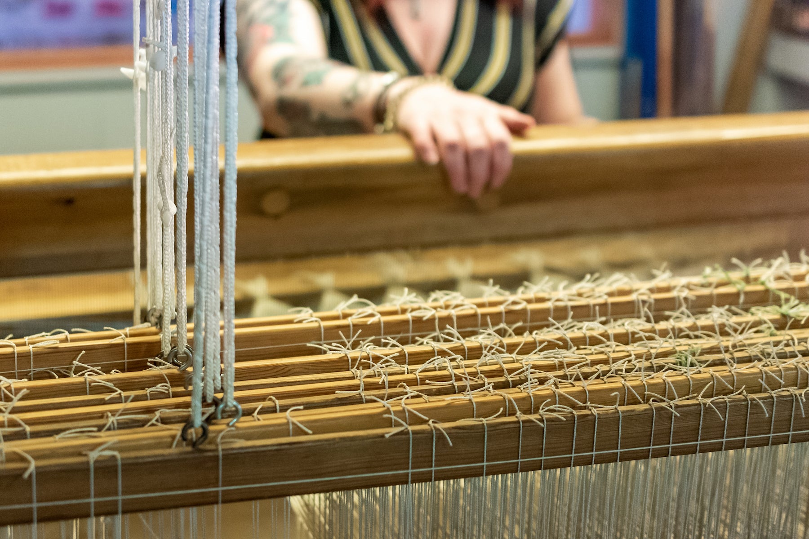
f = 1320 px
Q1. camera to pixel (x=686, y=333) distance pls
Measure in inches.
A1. 40.6 in from the camera.

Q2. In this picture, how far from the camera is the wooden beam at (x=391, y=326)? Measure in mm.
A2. Roughly 1025 mm.

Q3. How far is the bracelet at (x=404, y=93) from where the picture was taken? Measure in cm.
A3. Roughly 124.7 cm.

